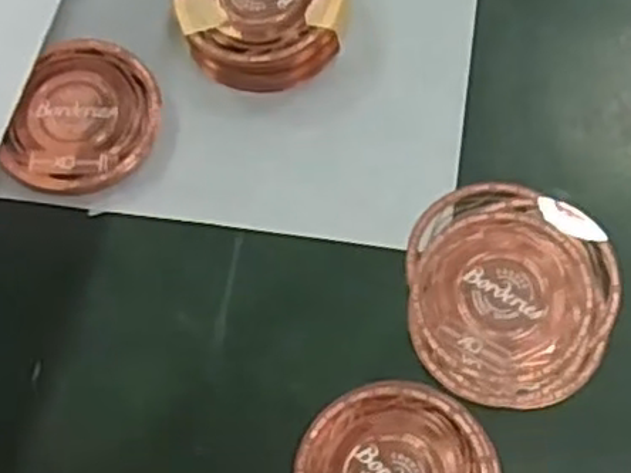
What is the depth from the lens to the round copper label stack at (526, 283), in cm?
29.9
